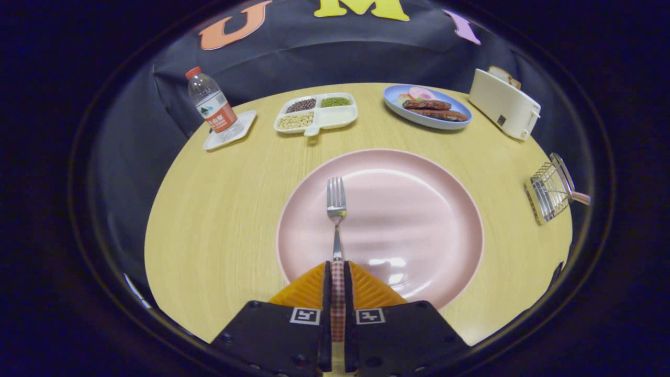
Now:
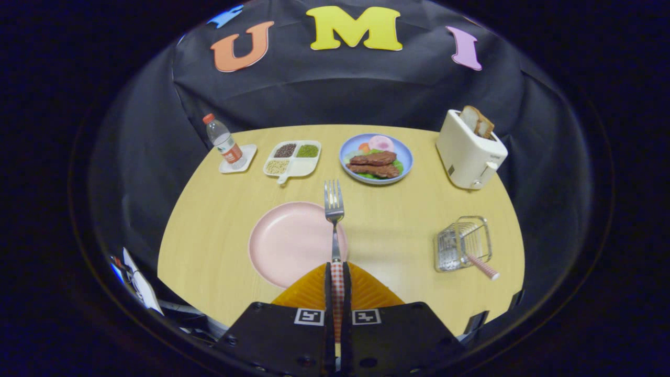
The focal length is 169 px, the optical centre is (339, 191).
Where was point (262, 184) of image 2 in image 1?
[275, 148]
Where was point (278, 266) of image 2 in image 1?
hidden
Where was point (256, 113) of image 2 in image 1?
[248, 85]
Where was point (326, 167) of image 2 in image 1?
[369, 116]
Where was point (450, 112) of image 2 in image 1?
[478, 70]
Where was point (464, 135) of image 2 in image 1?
[506, 87]
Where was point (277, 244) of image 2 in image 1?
[341, 240]
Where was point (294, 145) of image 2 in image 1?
[312, 100]
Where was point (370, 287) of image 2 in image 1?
on the gripper
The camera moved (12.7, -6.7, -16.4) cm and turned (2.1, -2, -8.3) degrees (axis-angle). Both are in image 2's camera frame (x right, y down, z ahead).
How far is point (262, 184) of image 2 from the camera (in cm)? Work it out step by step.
Match in image 1: (275, 148)
Lens distortion: too large to triangulate
Estimated depth ≈ 43.0 cm
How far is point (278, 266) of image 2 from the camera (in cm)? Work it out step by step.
Match in image 1: hidden, so can't triangulate
Estimated depth ≈ 28.5 cm
